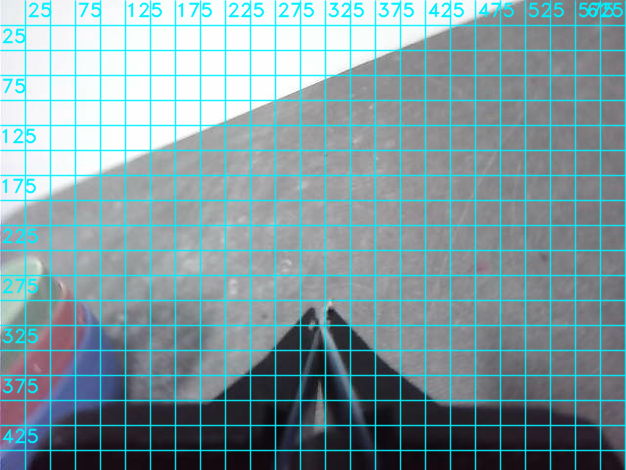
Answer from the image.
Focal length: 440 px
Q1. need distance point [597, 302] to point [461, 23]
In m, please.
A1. 0.552 m

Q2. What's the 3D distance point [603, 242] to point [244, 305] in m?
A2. 0.252 m

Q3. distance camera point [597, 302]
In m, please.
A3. 0.233 m

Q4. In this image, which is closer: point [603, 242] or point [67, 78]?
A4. Point [603, 242]

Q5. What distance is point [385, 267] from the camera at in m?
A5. 0.320 m

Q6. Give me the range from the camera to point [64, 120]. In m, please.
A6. 0.822 m

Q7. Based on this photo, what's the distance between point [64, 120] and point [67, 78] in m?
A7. 0.085 m

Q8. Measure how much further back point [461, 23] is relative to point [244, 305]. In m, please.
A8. 0.303 m

